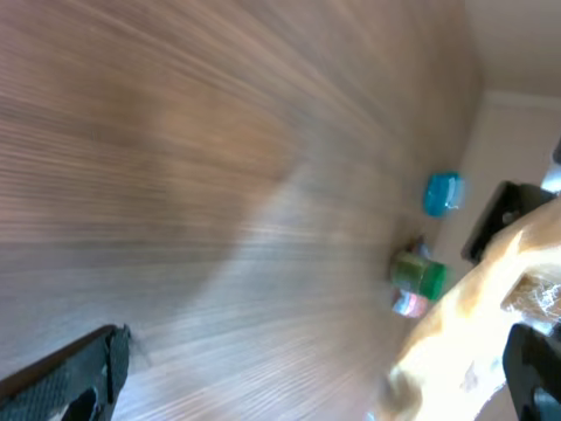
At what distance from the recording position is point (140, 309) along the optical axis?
0.244 metres

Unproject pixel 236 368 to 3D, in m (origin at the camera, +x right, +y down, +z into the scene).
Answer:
(-0.038, 0.141, 0.341)

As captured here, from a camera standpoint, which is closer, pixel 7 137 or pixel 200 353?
pixel 7 137

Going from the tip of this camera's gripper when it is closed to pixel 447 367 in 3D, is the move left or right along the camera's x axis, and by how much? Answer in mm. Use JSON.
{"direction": "right", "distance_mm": 55}

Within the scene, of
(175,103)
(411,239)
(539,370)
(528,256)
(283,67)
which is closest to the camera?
(539,370)

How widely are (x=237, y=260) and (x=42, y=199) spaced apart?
147 millimetres

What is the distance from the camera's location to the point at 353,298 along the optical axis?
1.671 ft

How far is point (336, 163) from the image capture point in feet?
1.241

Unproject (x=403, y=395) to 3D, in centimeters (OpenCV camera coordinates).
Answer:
(5.0, 7.6, 15.0)

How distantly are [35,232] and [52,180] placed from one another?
0.025 m

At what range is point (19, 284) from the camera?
0.187m

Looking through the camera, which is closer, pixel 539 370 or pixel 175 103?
pixel 539 370

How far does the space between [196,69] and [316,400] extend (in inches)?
17.66

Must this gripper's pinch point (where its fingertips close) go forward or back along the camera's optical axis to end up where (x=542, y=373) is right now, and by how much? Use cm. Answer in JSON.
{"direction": "back", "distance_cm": 2.1}

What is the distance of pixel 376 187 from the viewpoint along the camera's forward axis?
471mm

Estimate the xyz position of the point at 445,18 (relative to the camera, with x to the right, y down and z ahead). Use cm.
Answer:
(22.9, -26.7, 50.3)

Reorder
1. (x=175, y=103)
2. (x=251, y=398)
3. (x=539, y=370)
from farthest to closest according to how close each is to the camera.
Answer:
(x=251, y=398)
(x=175, y=103)
(x=539, y=370)

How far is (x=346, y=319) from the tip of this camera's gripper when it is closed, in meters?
0.440

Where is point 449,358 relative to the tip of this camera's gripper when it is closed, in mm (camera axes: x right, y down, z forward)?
(55, 22, 42)

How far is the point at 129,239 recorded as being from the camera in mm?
225

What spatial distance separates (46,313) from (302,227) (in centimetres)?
21.5

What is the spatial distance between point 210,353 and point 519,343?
26.4cm

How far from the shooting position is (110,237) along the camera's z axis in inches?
8.50

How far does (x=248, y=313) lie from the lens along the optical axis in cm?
33.3

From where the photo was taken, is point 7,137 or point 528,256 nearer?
point 528,256

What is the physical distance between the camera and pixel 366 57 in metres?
0.371

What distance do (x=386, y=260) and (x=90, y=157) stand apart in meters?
0.465
